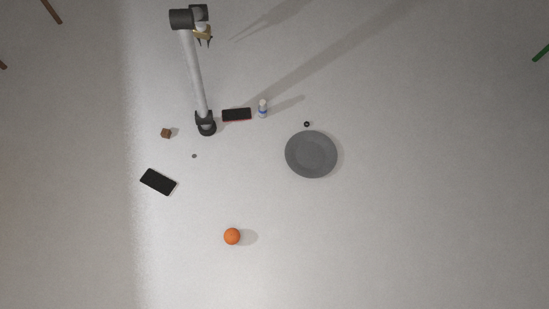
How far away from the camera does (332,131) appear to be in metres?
1.575

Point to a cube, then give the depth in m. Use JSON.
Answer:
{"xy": [165, 133], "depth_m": 1.502}

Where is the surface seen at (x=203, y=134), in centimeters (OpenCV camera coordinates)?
(-34.0, -9.5, 152.6)

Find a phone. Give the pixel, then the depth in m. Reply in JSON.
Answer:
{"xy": [158, 182], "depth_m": 1.429}

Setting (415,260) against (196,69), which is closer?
(196,69)

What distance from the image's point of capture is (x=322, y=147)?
1.532 metres

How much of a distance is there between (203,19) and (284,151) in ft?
2.211

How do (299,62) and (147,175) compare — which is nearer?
(147,175)

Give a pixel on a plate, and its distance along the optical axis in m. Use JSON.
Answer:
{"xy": [310, 154], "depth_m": 1.515}

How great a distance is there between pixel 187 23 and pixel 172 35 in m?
0.810

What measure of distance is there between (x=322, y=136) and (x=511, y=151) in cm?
92.5

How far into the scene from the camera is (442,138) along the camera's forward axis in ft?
5.175

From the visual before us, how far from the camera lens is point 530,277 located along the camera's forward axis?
1.316 meters

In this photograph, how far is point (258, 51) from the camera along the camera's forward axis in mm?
1775

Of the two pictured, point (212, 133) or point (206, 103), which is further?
point (212, 133)

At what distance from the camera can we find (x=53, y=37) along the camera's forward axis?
1.771 meters

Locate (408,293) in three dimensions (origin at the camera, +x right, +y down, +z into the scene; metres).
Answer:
(0.536, 0.553, 1.276)

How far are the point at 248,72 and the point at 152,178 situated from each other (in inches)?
28.89

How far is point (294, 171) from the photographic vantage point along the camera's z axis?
1.460 metres

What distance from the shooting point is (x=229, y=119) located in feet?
5.173

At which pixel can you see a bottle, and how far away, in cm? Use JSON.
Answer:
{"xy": [262, 109], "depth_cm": 151.9}
